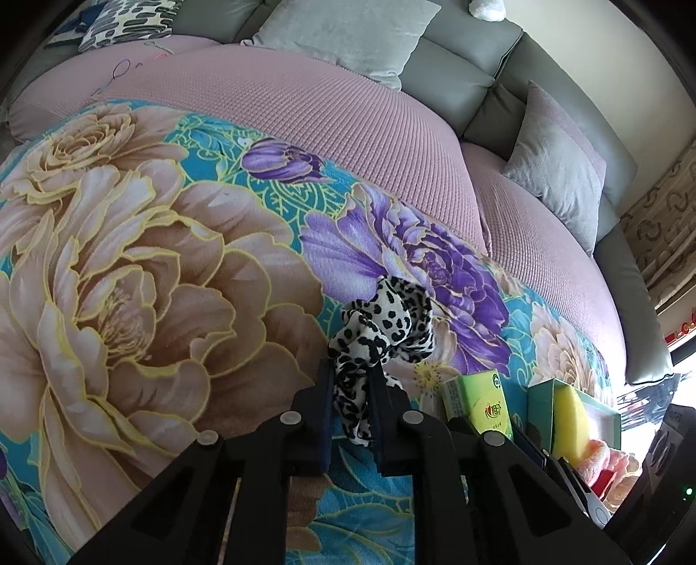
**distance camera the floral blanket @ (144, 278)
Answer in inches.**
About 4.7 in from the camera.

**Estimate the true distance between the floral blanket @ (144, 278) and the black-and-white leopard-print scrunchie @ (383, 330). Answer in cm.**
About 13.4 cm.

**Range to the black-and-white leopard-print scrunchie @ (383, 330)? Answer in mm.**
Roughly 121 mm.

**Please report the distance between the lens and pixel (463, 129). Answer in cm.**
62.4 cm.

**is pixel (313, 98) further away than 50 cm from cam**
no

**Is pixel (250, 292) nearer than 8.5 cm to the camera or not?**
no

